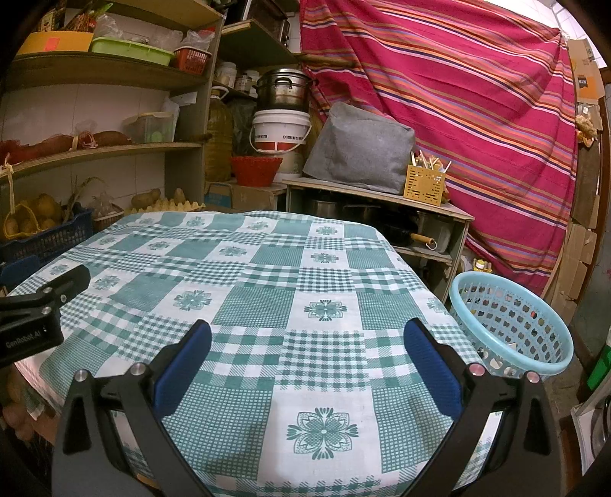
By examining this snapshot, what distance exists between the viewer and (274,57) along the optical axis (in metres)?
1.012

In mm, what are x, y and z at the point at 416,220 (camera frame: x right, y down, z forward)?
(513, -140, 1009)

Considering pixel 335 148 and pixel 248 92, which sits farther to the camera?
pixel 248 92

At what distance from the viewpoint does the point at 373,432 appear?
126 mm

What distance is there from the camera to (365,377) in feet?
0.587

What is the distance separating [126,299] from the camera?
0.233m

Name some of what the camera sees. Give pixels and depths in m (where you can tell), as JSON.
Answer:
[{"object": "striped red cloth", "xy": [458, 96], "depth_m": 0.852}, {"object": "light-blue perforated plastic basket", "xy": [512, 325]}, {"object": "green-checked-cloth desk", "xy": [267, 291], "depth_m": 0.298}]

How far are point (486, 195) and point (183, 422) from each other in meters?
1.401

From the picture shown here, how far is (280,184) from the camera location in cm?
104.0

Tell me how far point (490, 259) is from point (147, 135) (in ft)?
5.861

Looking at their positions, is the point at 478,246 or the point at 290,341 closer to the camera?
the point at 290,341

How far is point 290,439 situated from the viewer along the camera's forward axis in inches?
4.73

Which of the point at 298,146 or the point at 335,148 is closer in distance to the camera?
the point at 335,148

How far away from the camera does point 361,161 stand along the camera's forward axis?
904 millimetres

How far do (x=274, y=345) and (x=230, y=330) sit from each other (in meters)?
0.051

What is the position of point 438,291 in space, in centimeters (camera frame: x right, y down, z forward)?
(59.4, 18.1, 93.2)

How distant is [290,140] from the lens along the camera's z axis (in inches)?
41.67

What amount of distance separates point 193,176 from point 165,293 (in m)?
0.806
